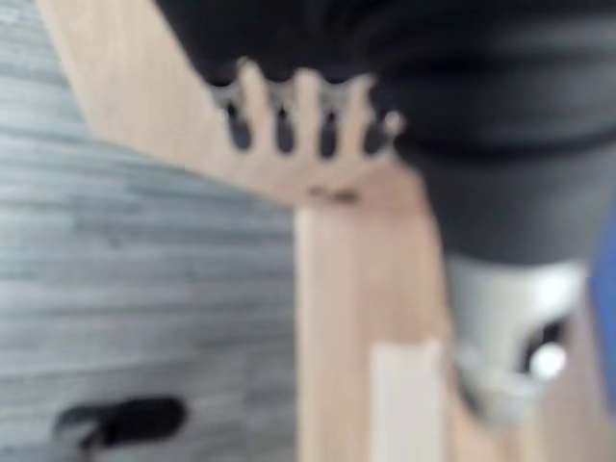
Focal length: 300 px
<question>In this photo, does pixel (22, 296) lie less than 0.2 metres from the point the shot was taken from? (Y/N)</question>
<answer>N</answer>
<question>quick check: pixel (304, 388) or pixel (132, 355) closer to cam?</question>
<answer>pixel (132, 355)</answer>
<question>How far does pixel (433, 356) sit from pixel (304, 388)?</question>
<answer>about 0.284 metres</answer>
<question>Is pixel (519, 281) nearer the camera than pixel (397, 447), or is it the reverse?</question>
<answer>pixel (519, 281)</answer>
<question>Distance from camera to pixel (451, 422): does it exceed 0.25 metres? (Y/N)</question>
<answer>Y</answer>
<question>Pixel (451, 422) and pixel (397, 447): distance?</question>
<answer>about 0.145 metres</answer>
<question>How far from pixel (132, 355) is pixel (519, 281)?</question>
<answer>about 0.561 metres</answer>
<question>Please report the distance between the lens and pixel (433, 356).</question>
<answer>about 0.643 metres</answer>
